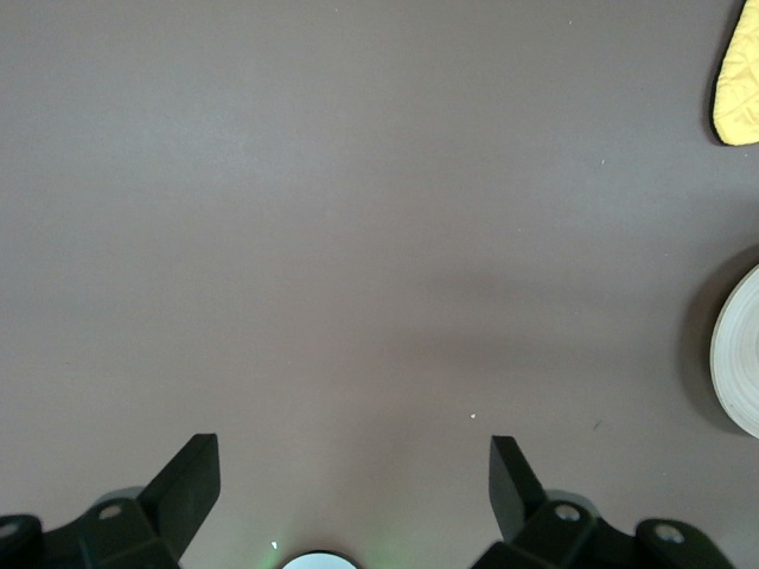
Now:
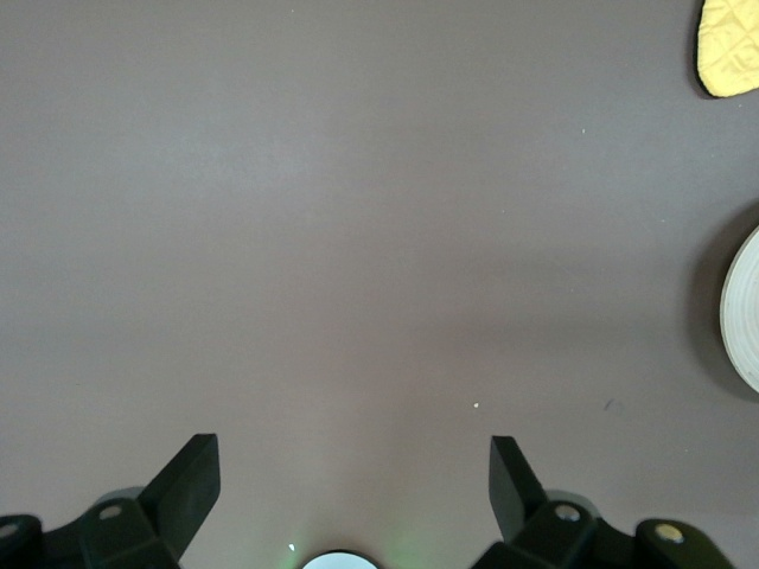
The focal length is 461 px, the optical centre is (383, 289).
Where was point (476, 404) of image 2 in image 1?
[472, 415]
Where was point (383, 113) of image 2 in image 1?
[415, 121]
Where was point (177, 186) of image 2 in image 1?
[198, 170]
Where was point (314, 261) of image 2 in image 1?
[330, 260]
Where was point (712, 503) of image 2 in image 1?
hidden
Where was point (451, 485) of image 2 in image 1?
[439, 493]
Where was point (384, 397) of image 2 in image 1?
[384, 401]
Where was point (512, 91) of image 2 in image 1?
[541, 116]
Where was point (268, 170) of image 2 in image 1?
[294, 164]
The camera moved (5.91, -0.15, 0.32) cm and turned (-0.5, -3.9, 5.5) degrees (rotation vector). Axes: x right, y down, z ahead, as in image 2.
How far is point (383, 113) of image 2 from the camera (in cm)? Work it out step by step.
Match in image 1: (415, 121)
Lens distortion: small
With the camera's turn undone = (415, 121) rotated by (0.5, 3.9, -5.5) degrees = (430, 112)
Shift in x = 430 - 383 = 47 px
Pixels from centre = 430 - 383 = 47 px
Depth = (focal length * move right - pixels from centre * move ahead) / shift = (461 * 5.91 - 47 * 0.32) / 47 = (2724.51 - 15.04) / 47 = 2709.47 / 47 = 57.6 cm
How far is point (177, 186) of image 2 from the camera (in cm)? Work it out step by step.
Match in image 1: (198, 170)
Lens distortion: small
With the camera's turn undone = (198, 170) rotated by (0.5, 3.9, -5.5) degrees = (223, 185)
Shift in x = 223 - 177 = 46 px
Pixels from centre = 223 - 383 = -160 px
Depth = (focal length * move right - pixels from centre * move ahead) / shift = (461 * 5.91 - (-160) * 0.32) / 46 = (2724.51 - (-51.2)) / 46 = 2775.71 / 46 = 60.3 cm
